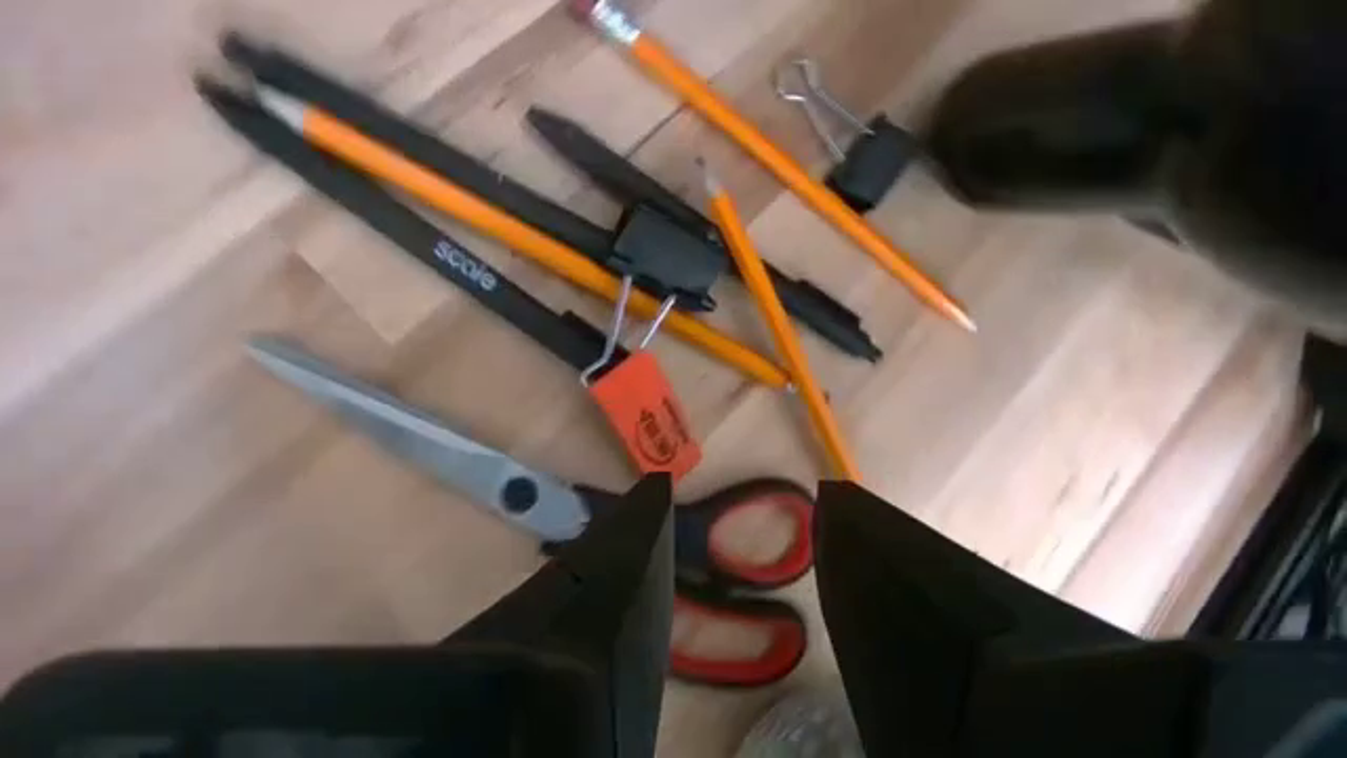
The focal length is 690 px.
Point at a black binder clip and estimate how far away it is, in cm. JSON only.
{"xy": [876, 158], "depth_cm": 23.7}
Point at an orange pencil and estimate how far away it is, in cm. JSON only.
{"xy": [642, 41], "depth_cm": 20.1}
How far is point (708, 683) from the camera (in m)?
0.230
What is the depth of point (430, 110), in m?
0.183
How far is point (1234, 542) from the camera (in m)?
0.360
